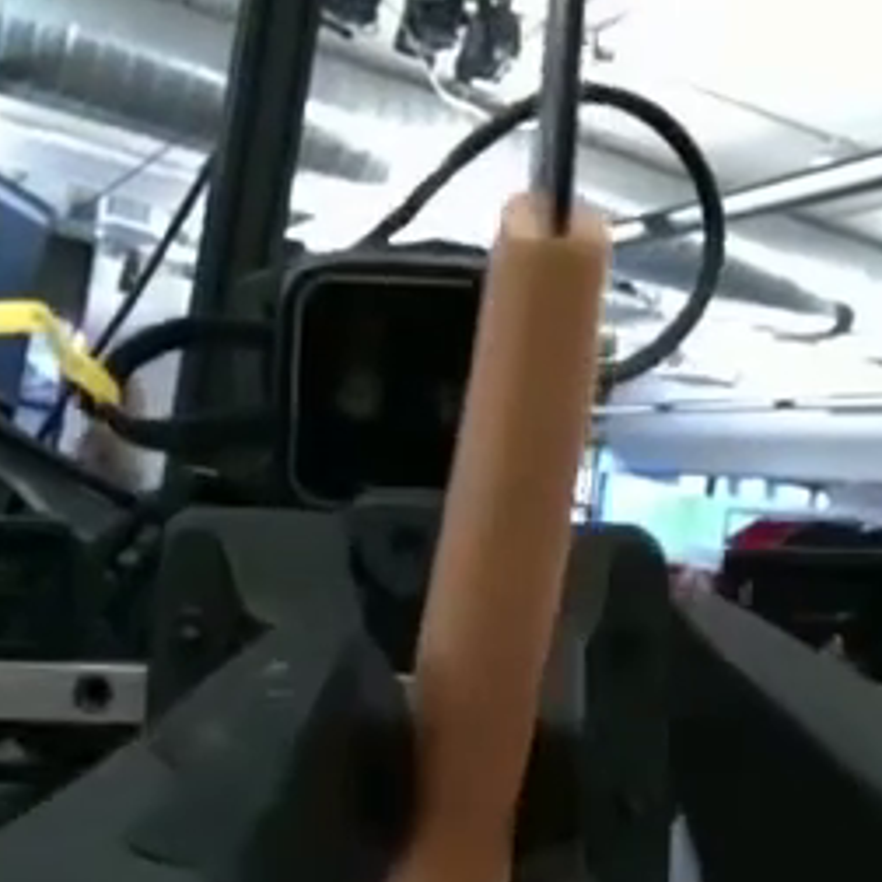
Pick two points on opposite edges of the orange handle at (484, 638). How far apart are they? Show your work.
Physical span ≈ 1.2 cm
Edges: (420, 630), (548, 647)
Apparent span = sqrt((548 - 420)^2 + (647 - 630)^2) = 129 px
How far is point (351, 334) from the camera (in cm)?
21.0
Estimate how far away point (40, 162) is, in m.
4.739
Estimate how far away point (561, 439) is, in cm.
9.6
